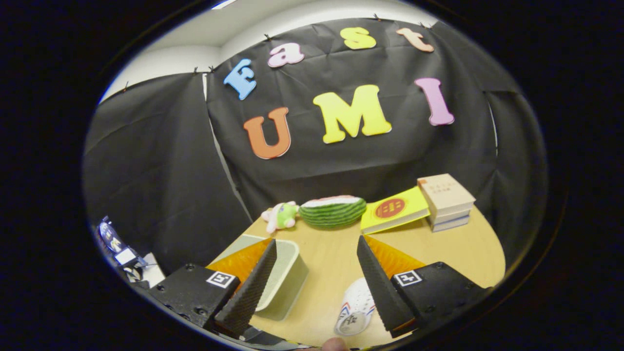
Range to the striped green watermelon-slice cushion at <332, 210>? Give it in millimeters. Looks like 596 millimeters.
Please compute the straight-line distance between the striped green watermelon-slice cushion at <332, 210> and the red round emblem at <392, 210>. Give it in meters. Roughly 0.236 meters in a straight line.
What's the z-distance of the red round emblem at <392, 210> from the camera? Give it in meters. Estimated at 0.549 meters.
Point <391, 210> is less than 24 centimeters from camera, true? No.
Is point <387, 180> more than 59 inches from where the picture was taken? No.
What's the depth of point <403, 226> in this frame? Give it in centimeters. Roughly 53.1 centimeters.
